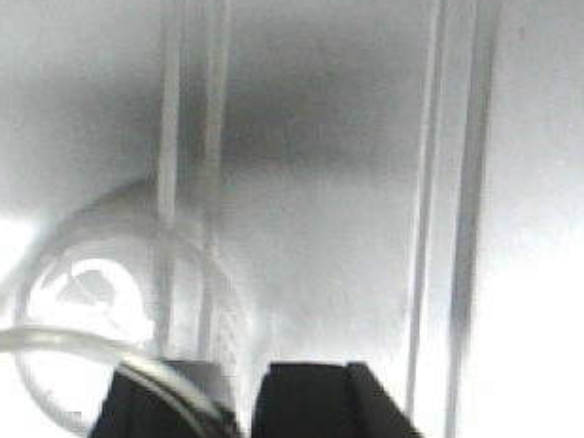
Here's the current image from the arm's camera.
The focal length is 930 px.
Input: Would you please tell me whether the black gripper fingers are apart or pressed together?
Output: The fingers are apart, with a gap between them.
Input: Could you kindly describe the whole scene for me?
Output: The scene is mostly grey and white, with a shiny surface crossed by long, nearly vertical lines and brightly lit in places. A transparent, rounded object sits at the lower left, partly behind a pale curved tube or cable. Two black gripper fingers reach in from the bottom edge.
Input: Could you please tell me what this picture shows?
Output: It shows a blurry close view of a pale grey metallic-looking surface with long raised lines, a clear round object at the lower left, and dark gripper fingers at the bottom edge.
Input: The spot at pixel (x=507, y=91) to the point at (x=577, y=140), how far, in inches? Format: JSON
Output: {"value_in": 0.6}
